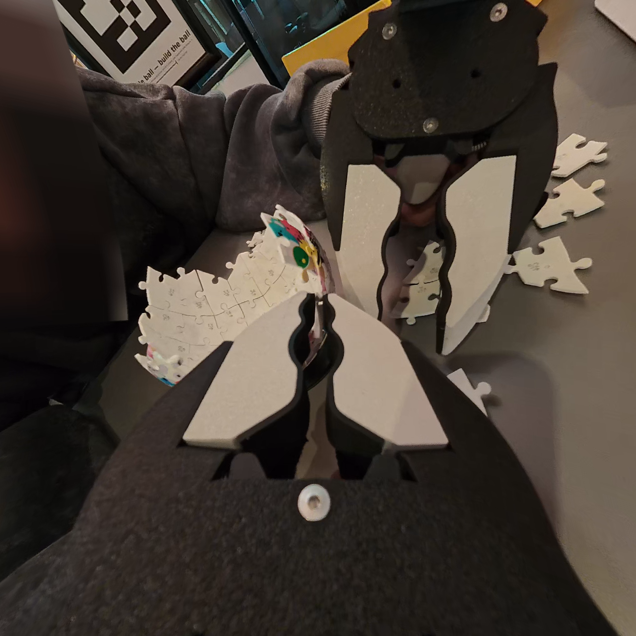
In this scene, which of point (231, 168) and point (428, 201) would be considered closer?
point (428, 201)

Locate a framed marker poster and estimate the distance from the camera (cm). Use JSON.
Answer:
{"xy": [137, 37], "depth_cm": 55.4}

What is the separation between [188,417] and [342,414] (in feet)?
0.129

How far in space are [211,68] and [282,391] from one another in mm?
827

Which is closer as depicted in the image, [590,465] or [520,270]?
[590,465]

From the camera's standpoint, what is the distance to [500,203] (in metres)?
0.115

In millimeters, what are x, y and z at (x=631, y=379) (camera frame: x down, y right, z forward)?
(25, 128, 109)

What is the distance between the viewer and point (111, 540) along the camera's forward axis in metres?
0.047

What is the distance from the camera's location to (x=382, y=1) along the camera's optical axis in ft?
0.774

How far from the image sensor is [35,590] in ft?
0.440

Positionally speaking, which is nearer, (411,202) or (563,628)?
(563,628)

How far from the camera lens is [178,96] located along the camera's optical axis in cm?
36.2

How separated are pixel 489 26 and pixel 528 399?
0.155m

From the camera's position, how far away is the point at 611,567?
0.089 m

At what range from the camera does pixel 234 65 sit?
2.174 m

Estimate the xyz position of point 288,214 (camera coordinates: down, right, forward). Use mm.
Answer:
(-65, -18, 167)

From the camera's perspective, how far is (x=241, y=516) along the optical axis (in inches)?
1.85

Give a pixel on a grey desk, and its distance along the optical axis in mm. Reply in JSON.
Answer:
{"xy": [550, 344], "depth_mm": 129}

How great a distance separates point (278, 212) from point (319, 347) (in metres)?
0.090
